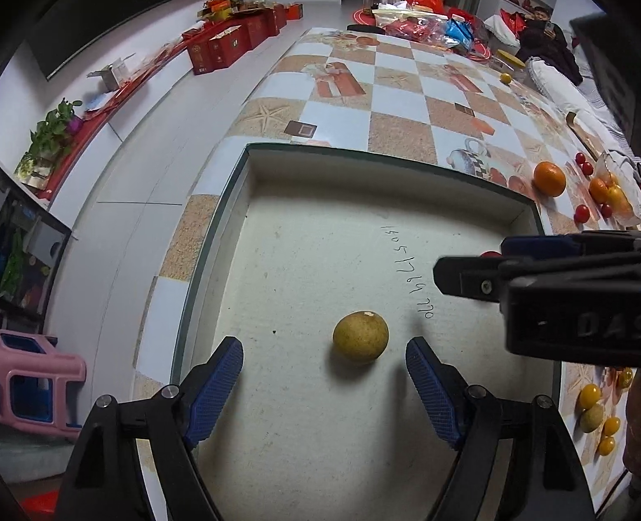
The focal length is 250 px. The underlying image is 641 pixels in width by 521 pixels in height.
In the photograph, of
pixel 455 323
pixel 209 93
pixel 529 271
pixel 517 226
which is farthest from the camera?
pixel 209 93

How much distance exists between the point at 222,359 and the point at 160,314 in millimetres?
76

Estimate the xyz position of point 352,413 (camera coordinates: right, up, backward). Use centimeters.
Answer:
(1.6, -7.9, -11.4)

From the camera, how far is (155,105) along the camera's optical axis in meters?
1.144

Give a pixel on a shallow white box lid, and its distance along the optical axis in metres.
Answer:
[322, 246], 0.152 metres

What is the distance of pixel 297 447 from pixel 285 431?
1.1 cm

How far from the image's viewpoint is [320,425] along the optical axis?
11.2 centimetres

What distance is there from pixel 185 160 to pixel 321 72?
95.2 centimetres

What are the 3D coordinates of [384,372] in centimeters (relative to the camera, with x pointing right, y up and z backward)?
(3.4, -5.9, -12.3)

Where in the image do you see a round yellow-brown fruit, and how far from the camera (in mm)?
(360, 337), 108 mm

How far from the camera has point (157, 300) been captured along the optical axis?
140 millimetres

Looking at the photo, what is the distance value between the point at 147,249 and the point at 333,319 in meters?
0.932

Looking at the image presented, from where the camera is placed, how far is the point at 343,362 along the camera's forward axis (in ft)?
0.412

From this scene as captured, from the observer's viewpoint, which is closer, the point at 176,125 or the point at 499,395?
the point at 499,395

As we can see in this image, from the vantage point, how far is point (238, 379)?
0.402 feet

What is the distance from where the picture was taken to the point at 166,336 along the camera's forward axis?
131mm

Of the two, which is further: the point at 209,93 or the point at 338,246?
the point at 209,93

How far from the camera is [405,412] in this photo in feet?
0.372

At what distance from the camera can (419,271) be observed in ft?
0.476
